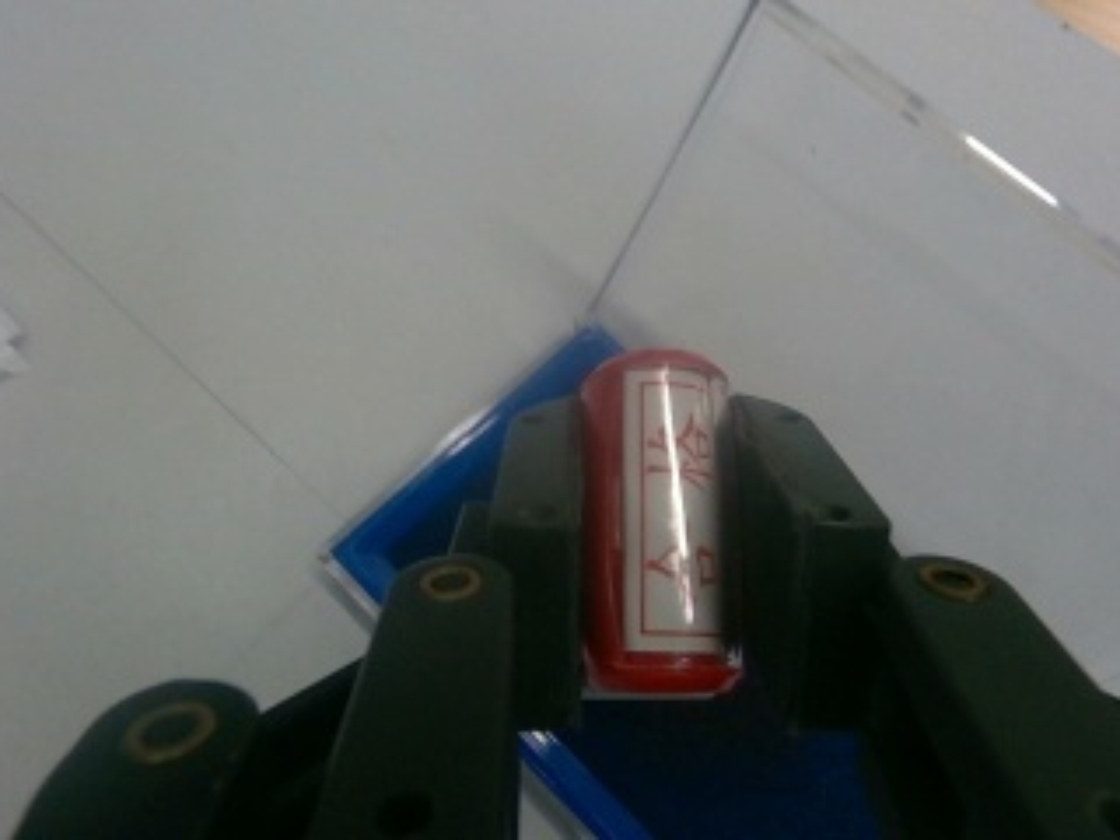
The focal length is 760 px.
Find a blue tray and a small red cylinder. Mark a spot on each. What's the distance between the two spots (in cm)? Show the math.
Blue tray: at (666, 768), depth ~ 15.4 cm
Small red cylinder: at (652, 393), depth ~ 10.3 cm
Gap across the image ~ 7.5 cm
Depth gap = 15.4 - 10.3 = 5.1 cm
Straight-line distance = sqrt(gap across the image**2 + depth gap**2) = sqrt(7.5**2 + 5.1**2) = 9.1 cm
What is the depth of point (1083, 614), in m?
0.19
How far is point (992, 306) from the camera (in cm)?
22.4
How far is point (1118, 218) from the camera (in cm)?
24.3
